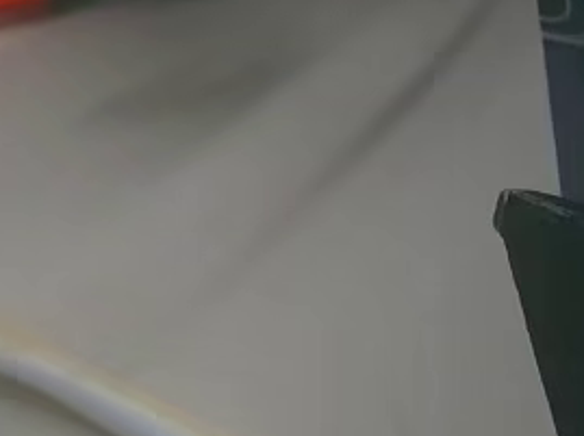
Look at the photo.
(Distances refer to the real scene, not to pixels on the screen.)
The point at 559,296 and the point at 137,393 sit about 14cm from each other.
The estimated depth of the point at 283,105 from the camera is 29cm.
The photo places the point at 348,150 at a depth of 29cm.
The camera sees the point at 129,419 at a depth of 21cm.
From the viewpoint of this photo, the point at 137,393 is 21cm away.
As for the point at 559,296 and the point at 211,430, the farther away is the point at 211,430.
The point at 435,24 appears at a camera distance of 33cm.
